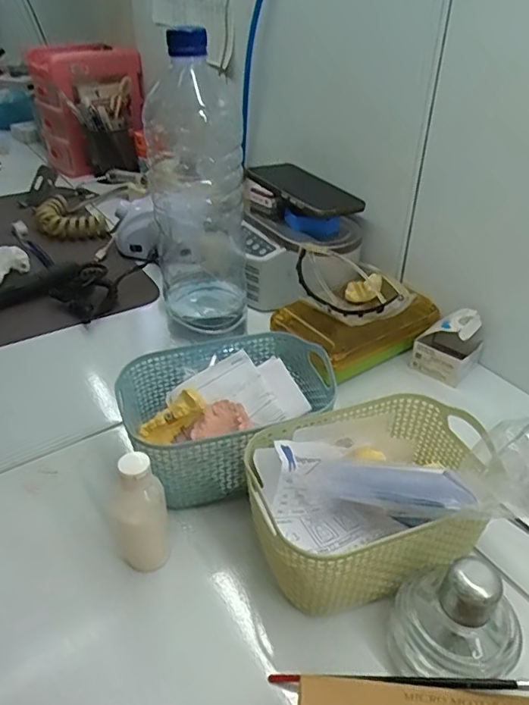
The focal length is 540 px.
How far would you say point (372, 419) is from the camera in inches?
17.32

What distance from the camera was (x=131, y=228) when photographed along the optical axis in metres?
0.770

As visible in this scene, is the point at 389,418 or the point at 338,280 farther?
the point at 338,280

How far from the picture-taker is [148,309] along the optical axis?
27.26 inches

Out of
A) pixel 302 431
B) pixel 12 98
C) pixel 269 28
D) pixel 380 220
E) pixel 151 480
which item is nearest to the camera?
pixel 151 480

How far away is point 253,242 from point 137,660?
0.451 metres

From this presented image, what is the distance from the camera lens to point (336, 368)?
21.46 inches

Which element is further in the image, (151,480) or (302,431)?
(302,431)

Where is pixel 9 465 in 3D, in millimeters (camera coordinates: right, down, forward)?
(-225, 99, 478)

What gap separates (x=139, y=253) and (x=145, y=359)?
1.168 ft

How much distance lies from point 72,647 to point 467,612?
1.152 feet

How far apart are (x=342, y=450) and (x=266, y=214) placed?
35.8cm

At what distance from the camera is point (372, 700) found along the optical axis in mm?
296

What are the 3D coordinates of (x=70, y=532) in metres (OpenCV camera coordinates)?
(-0.172, 0.159, 0.479)

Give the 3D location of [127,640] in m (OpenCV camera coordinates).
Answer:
(-0.121, 0.255, 0.482)

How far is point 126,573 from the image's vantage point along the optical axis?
19.06 inches

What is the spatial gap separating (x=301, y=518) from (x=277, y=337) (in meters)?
0.177

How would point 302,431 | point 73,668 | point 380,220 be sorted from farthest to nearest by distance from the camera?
1. point 380,220
2. point 73,668
3. point 302,431

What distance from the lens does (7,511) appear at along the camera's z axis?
466 millimetres

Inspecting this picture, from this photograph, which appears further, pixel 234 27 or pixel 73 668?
pixel 234 27

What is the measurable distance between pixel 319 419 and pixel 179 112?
0.290 metres

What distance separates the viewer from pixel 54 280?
0.710 m

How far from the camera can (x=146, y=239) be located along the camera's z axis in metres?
0.772
